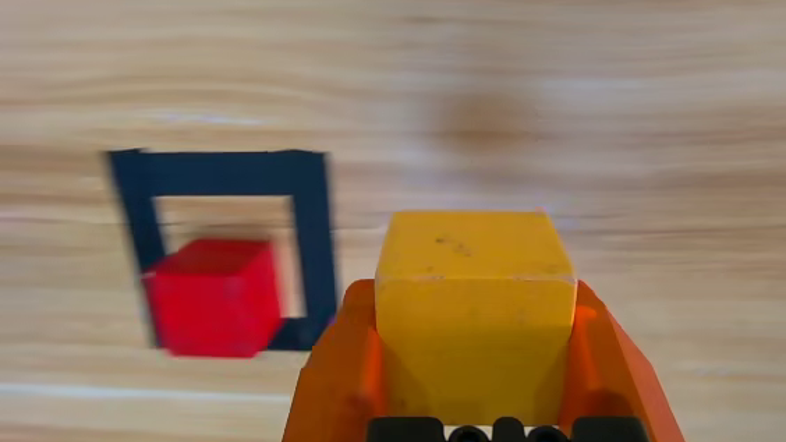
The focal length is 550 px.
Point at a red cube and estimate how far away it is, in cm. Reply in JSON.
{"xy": [208, 296], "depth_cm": 22.1}
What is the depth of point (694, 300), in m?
0.252
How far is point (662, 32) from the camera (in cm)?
20.7
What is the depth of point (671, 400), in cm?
27.4
